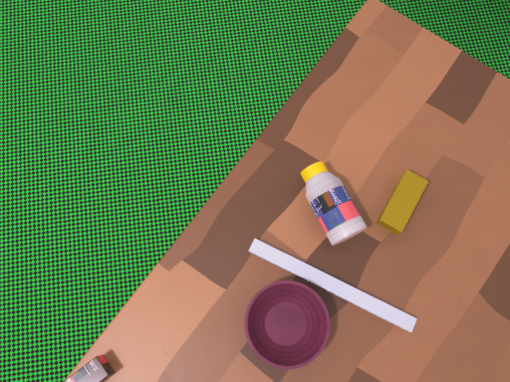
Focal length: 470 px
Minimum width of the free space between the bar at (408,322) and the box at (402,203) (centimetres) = 8.0
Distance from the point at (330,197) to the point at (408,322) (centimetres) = 16.5
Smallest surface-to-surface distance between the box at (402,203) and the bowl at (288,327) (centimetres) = 11.5
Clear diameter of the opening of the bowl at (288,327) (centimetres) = 8.5
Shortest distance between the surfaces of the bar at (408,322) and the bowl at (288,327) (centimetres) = 1.8
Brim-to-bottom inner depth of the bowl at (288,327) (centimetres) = 2.8
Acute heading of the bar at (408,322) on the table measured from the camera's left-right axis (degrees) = 27
